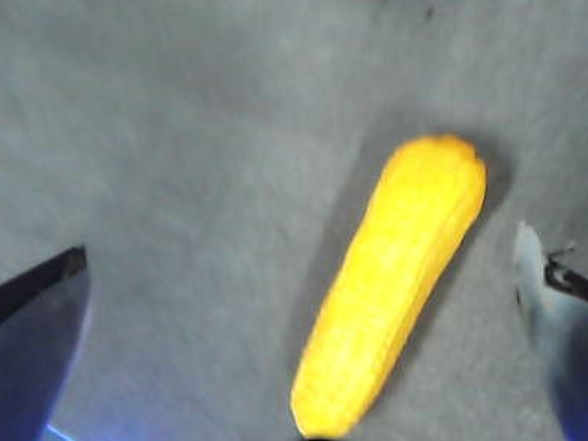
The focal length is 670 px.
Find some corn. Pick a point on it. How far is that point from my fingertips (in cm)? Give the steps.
Where the fingertips would meet: at (308, 264), depth ≈ 13.4 cm
Corn: at (425, 204), depth ≈ 26.8 cm
Ahead = object depth - fingertip depth = 26.8 - 13.4 = 13.4 cm
Right of the fingertips ≈ 4.6 cm
Down from the fingertips ≈ 0.2 cm
Distance = sqrt(ahead^2 + right^2 + down^2) = sqrt(13.4^2 + 4.6^2 + 0.2^2) = 14.2 cm
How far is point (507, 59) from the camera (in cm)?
31.4
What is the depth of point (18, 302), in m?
0.102
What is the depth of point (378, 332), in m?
0.261
